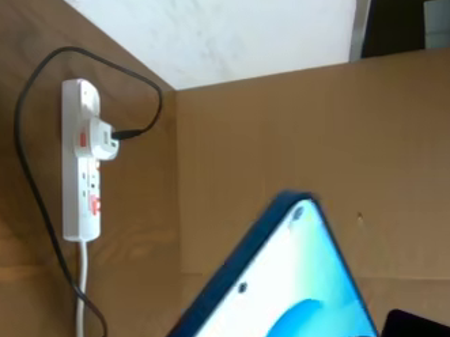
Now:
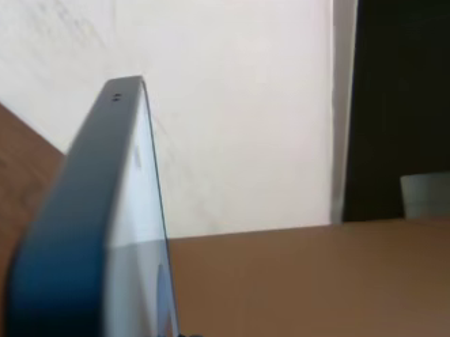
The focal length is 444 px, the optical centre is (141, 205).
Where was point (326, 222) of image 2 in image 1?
[345, 59]
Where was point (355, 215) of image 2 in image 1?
[375, 49]
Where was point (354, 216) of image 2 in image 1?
[373, 51]
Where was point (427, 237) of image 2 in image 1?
out of view
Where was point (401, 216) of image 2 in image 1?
[422, 48]
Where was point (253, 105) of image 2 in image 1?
out of view
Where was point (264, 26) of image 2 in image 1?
out of view
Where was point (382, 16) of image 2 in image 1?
out of view
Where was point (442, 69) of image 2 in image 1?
out of view
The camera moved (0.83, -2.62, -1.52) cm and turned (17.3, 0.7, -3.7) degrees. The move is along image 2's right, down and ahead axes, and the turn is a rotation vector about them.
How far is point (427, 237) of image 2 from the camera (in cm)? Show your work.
In image 1: out of view, so can't triangulate
Depth ≈ 81.3 cm
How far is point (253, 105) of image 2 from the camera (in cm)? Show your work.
In image 1: out of view, so can't triangulate
Depth ≈ 50.8 cm
